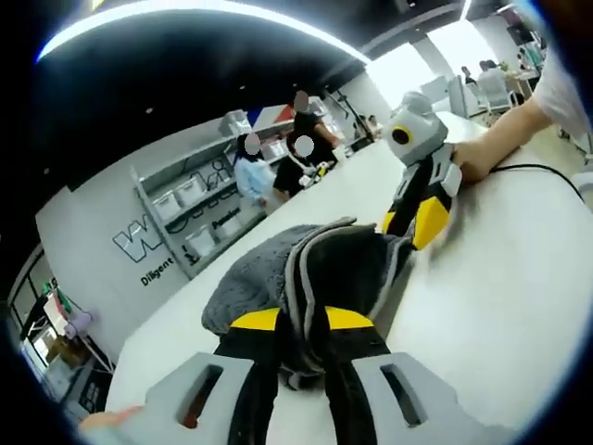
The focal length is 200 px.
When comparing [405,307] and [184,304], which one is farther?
[184,304]

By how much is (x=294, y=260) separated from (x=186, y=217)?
2757 millimetres

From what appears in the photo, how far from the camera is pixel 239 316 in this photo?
0.427 feet

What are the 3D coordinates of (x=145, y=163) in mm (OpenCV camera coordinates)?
(-2251, -863, 2113)

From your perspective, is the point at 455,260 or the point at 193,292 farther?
the point at 193,292

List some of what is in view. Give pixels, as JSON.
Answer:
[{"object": "thick grey towel", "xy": [306, 265]}, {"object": "white table", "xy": [500, 297]}]

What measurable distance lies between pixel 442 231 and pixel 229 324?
22.6cm

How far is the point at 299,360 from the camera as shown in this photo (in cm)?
9.3

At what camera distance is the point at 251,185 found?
6.283ft

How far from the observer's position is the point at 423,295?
0.127 metres

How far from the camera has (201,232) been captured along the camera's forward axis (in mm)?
2070

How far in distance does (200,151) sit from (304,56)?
9.446 ft

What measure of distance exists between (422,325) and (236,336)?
0.396 feet

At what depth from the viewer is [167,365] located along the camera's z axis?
218 millimetres

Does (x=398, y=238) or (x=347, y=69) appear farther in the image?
(x=347, y=69)

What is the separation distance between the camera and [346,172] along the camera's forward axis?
3.083 ft

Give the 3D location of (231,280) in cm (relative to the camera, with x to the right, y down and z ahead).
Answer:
(-6.7, 5.5, 17.6)

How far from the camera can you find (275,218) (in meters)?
0.962
